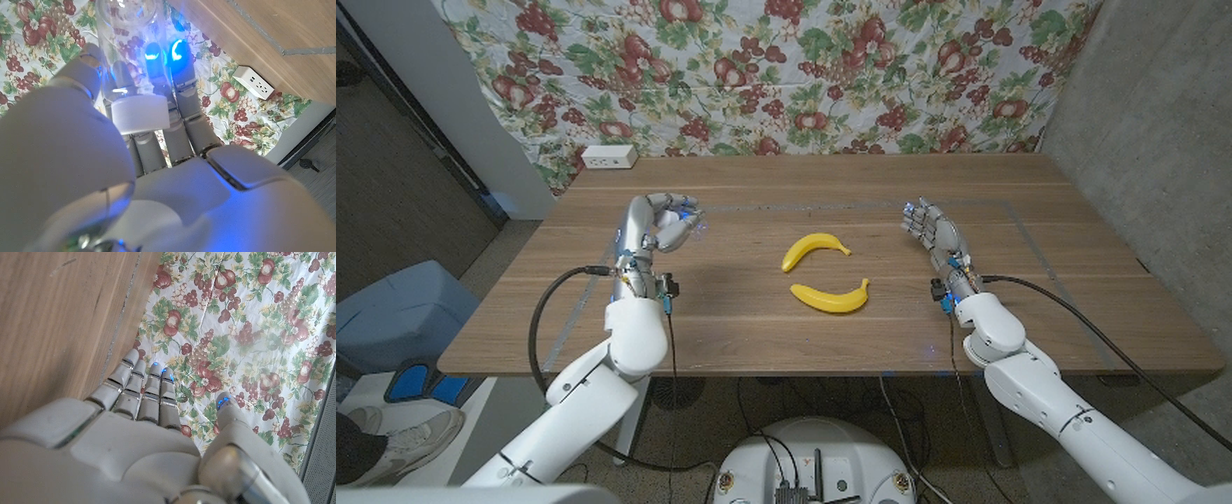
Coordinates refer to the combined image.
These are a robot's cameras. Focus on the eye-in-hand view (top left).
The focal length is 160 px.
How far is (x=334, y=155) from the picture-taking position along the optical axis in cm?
150.5

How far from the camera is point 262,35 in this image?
1.221 ft

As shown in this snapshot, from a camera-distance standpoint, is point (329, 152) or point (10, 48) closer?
point (10, 48)

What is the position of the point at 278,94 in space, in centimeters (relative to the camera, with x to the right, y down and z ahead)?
(43.5, -11.4, 67.3)

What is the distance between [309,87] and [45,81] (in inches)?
33.77

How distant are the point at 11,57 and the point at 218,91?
804 mm

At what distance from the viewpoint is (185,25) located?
586 mm

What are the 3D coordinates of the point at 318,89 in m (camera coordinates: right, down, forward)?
(0.376, -0.083, 0.435)

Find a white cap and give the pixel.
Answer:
[138,114]

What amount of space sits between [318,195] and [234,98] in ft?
4.593

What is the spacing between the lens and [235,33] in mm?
447

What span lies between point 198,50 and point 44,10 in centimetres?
55.8

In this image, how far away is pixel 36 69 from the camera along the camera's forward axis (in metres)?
0.554

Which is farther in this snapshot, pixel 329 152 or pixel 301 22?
pixel 329 152

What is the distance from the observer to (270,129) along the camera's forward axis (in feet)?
2.297

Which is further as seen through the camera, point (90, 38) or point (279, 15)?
point (90, 38)

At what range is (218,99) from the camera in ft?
2.220

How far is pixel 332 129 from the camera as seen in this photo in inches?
65.14

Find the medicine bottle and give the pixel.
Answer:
[132, 63]
